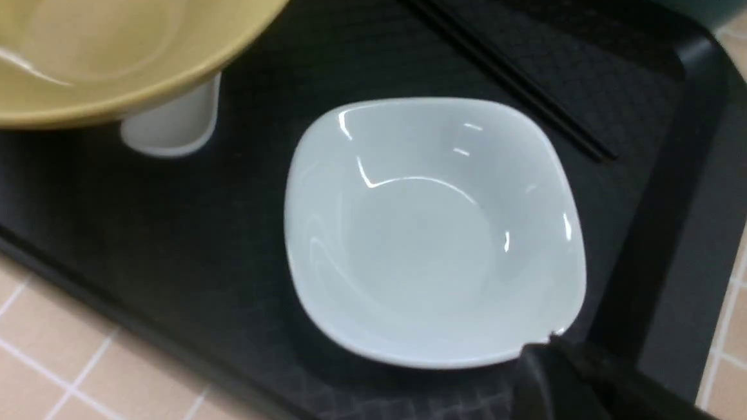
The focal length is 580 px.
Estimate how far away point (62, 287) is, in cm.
24.6
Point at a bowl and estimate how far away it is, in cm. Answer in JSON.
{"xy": [84, 50], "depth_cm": 28.7}
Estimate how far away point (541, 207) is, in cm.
26.7
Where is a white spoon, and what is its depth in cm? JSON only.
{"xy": [173, 127], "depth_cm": 28.5}
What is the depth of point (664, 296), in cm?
25.0
